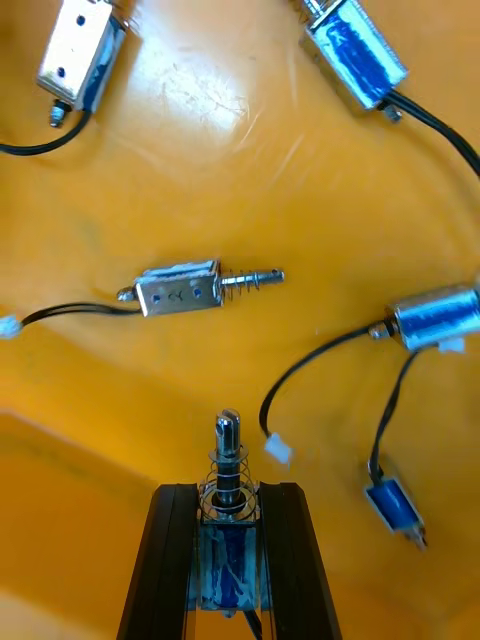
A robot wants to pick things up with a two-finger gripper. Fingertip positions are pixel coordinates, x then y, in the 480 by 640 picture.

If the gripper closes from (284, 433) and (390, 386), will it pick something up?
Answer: No

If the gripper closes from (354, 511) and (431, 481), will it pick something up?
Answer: Yes

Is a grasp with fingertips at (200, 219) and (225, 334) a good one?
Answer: Yes

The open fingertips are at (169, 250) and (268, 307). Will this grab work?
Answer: No

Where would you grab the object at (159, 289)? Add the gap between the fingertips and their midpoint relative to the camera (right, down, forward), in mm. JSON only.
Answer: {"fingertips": [[204, 232], [221, 325]], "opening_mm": 37, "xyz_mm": [-7, -11, 149]}

